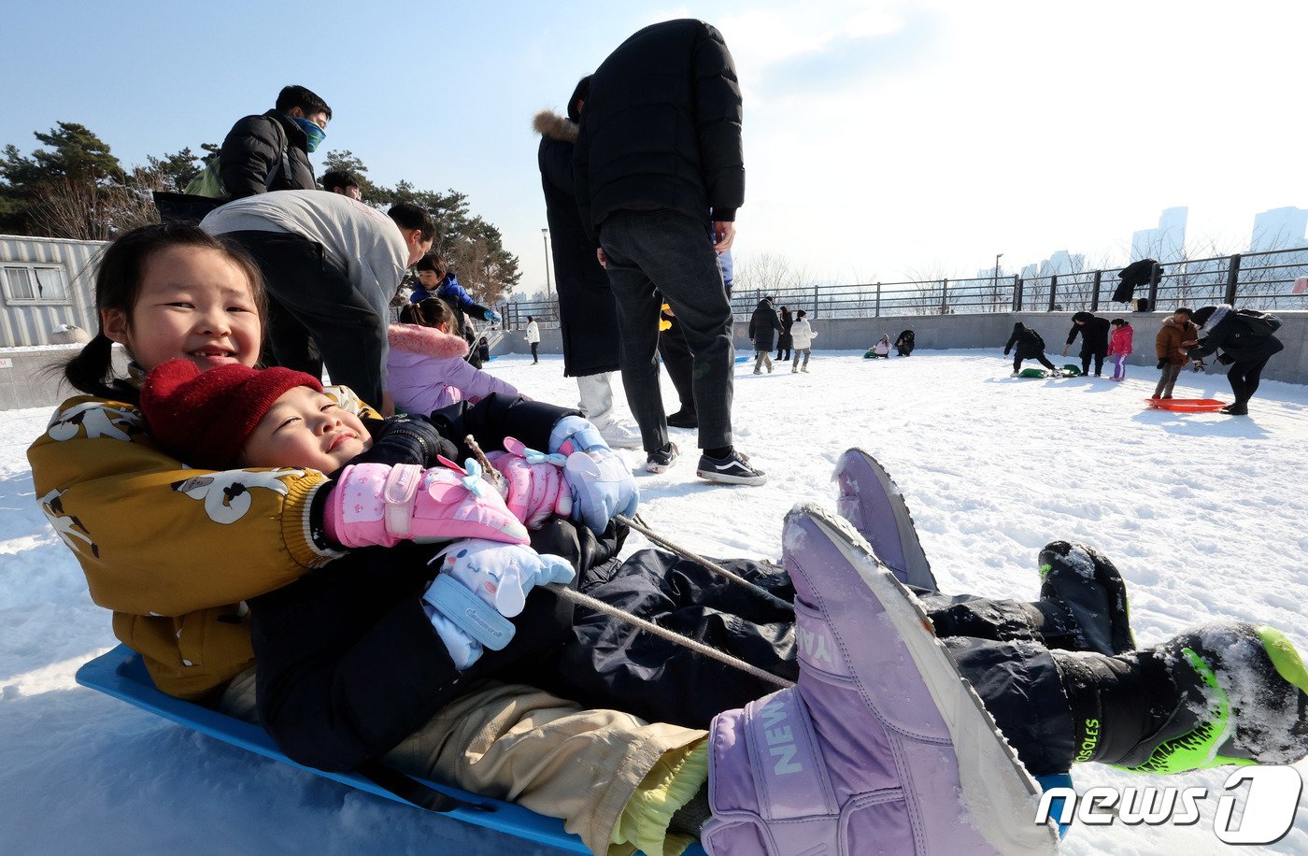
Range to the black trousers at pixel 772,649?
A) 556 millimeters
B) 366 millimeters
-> A) 556 millimeters
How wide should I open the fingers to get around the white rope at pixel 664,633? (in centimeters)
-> 0.7 centimeters.
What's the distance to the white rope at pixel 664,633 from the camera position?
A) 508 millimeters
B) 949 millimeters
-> A) 508 millimeters
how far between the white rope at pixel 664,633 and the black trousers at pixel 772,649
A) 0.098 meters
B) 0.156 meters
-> A) 0.098 meters
